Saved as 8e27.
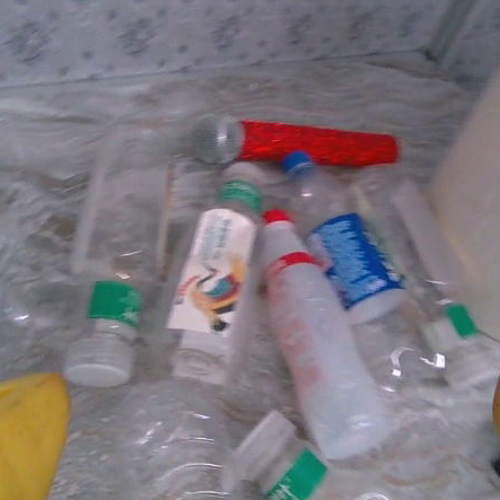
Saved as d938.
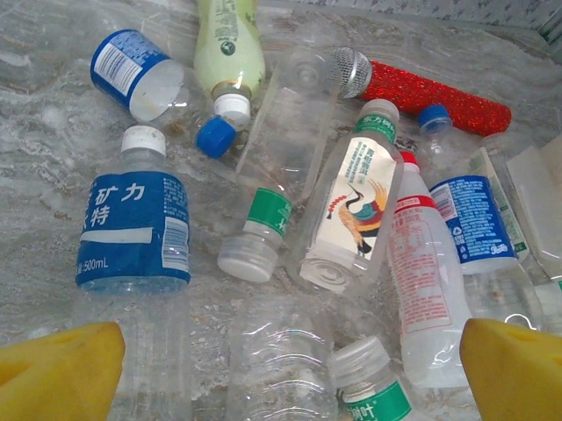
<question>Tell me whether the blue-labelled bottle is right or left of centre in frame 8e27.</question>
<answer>right</answer>
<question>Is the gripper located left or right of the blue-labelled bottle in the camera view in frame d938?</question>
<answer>right</answer>
